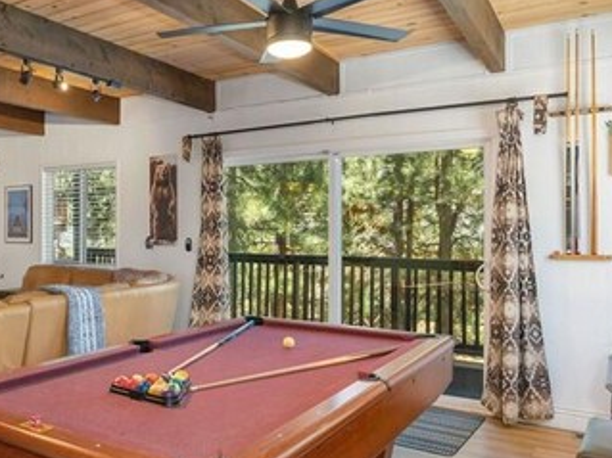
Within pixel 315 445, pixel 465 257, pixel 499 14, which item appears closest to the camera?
pixel 315 445

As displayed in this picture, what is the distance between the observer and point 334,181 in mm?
5203

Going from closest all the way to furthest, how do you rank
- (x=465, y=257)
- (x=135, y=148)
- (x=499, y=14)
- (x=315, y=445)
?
(x=315, y=445)
(x=499, y=14)
(x=465, y=257)
(x=135, y=148)

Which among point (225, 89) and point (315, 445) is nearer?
point (315, 445)

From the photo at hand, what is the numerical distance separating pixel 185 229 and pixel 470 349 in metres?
2.84

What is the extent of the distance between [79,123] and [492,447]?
524cm

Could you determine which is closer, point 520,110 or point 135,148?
point 520,110

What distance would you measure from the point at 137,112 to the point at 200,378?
4.49m

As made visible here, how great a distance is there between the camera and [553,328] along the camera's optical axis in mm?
4510

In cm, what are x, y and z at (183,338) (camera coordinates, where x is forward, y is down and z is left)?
(302, 58, 65)

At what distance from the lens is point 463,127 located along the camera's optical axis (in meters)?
4.75

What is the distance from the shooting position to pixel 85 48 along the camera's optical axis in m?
4.14

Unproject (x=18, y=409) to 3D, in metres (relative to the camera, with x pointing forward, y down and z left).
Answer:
(1.75, 0.59, 0.93)

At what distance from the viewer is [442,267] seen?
209 inches

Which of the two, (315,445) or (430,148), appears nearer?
(315,445)

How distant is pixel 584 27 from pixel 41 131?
18.1 ft

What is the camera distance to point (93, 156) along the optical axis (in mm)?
6406

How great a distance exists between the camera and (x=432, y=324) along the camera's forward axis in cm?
545

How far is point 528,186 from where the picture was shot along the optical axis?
4577 mm

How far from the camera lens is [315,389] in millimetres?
2243

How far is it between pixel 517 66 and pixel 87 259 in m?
4.73

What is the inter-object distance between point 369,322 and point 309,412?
3790 mm

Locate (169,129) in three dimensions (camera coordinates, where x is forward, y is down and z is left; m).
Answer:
(5.96, -1.04, 1.43)
